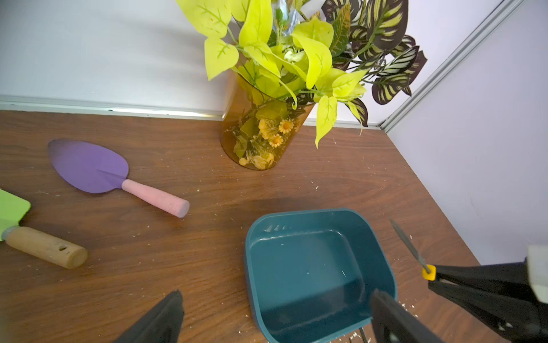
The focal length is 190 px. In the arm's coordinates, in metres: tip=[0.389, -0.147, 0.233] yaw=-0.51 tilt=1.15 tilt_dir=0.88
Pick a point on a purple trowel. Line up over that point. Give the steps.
Purple trowel: pixel (90, 166)
Where the gripper would land: (216, 324)
Offset right in the image ≈ -0.220 m
Offset up in the image ≈ 0.183 m
Image right, in the arm's axes = (cos(yaw), sin(yaw)) = (cos(-0.51), sin(-0.51)) = (0.873, -0.488)
Image up, in the arm's axes = (-sin(yaw), cos(yaw)) = (0.488, 0.873)
Move = offset right × image right + offset up × image up = -0.220 × (0.873, -0.488) + 0.183 × (0.488, 0.873) = (-0.103, 0.267) m
Goal = tip + move = (0.389, -0.147) + (-0.103, 0.267) = (0.286, 0.120) m
Distance to move = √((-0.103)² + 0.267²) = 0.286 m
Lined up already (within 0.02 m)? 0.286 ≥ 0.02, so no
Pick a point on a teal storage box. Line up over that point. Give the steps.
Teal storage box: pixel (316, 263)
Where the gripper would land: (216, 324)
Offset right in the image ≈ 0.163 m
Offset up in the image ≈ 0.088 m
Image right, in the arm's axes = (cos(yaw), sin(yaw)) = (cos(-0.51), sin(-0.51)) = (0.873, -0.488)
Image up, in the arm's axes = (-sin(yaw), cos(yaw)) = (0.488, 0.873)
Move = offset right × image right + offset up × image up = 0.163 × (0.873, -0.488) + 0.088 × (0.488, 0.873) = (0.185, -0.003) m
Goal = tip + move = (0.389, -0.147) + (0.185, -0.003) = (0.574, -0.150) m
Distance to move = √(0.185² + (-0.003)²) = 0.185 m
Lined up already (within 0.02 m)? 0.185 ≥ 0.02, so no
